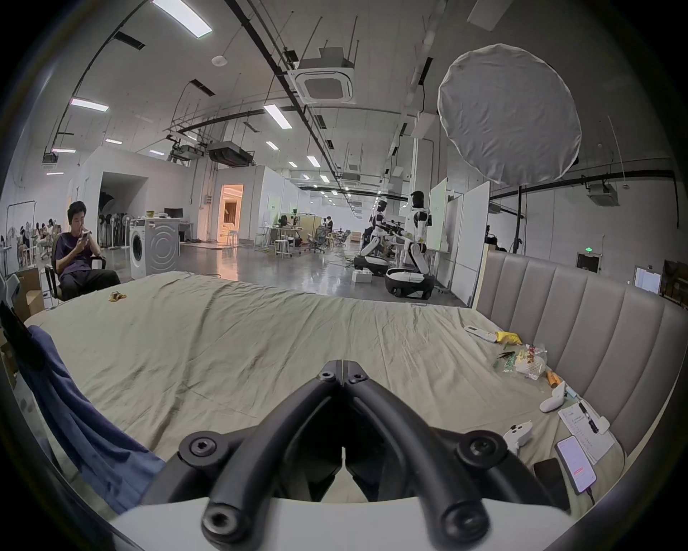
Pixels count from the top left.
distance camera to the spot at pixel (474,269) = 242 cm
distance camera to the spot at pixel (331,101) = 283 cm
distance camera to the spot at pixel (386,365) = 50 cm
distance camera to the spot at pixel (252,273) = 349 cm
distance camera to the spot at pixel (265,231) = 672 cm
